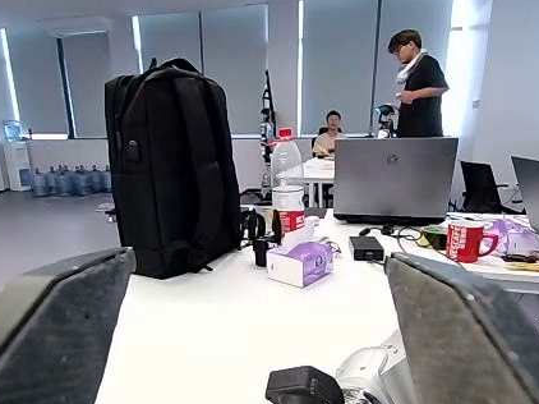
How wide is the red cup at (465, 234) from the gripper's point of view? 9.3 centimetres or so.
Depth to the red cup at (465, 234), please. Estimated at 86.3 centimetres.
